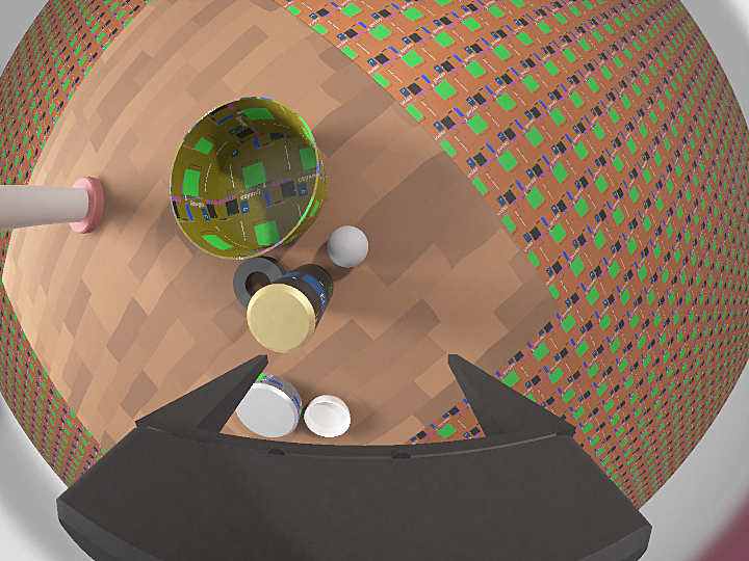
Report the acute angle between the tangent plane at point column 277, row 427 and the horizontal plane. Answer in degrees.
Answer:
0 deg
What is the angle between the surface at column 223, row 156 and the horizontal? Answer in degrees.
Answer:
84 deg
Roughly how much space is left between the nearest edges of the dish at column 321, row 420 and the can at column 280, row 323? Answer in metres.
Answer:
0.11m
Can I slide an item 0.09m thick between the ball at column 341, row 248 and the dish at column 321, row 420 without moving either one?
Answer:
yes
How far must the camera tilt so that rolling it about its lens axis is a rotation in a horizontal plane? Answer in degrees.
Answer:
10 deg
